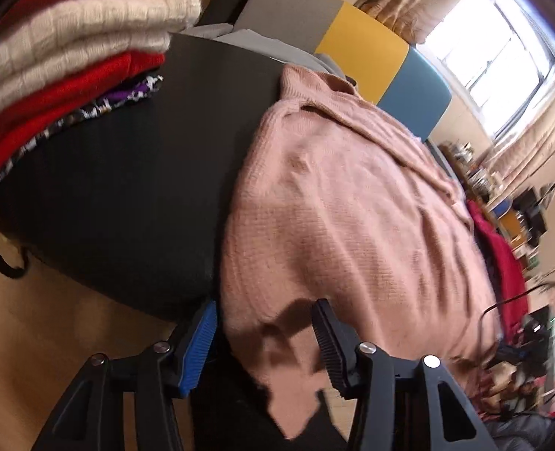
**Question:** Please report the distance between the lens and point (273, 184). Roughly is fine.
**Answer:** 15cm

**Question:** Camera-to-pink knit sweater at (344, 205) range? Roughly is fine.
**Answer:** 17cm

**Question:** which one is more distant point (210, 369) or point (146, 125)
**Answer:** point (146, 125)

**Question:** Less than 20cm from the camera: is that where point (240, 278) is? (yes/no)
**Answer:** yes

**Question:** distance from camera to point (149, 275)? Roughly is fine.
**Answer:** 10cm

